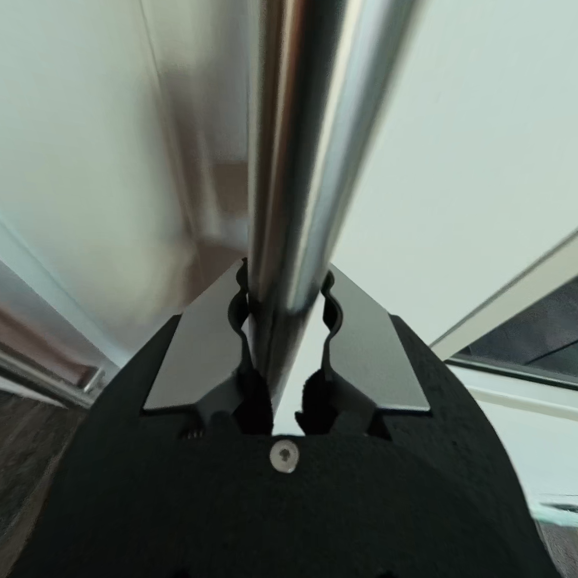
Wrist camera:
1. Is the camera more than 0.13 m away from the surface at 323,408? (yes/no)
Yes
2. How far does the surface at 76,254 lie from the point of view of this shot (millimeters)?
Its depth is about 236 mm.
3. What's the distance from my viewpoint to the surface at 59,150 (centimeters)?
Roughly 15.6 cm.
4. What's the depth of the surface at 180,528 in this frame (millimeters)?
Its depth is about 41 mm.
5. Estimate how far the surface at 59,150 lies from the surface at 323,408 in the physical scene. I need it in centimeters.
Straight line: 32.3 cm.
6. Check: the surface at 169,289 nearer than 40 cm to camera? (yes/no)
Yes
